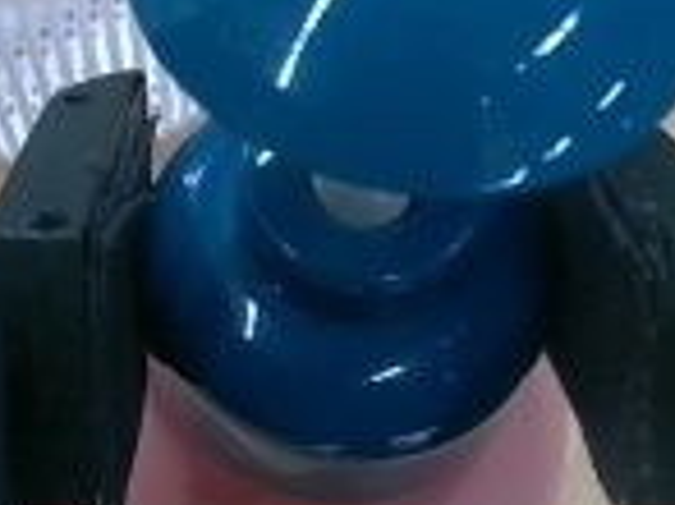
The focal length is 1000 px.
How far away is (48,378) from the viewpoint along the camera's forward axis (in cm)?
7.7

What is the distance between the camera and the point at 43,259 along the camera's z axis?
2.95 inches

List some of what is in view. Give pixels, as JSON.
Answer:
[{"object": "blue collar", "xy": [332, 328]}]

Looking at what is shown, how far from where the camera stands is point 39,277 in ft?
0.247

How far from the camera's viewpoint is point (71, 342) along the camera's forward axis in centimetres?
7.7
